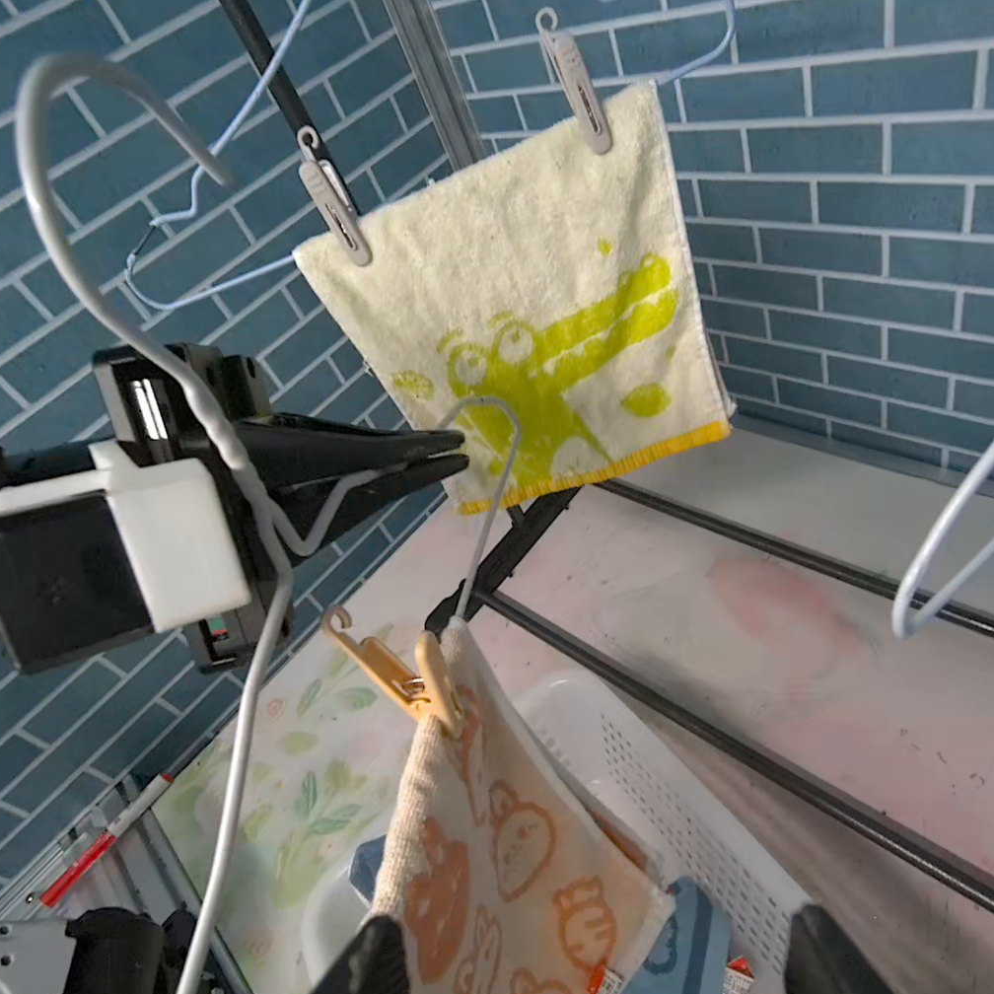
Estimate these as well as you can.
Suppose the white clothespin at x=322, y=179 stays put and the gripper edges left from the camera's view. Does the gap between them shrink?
yes

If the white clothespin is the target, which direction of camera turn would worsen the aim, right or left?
right

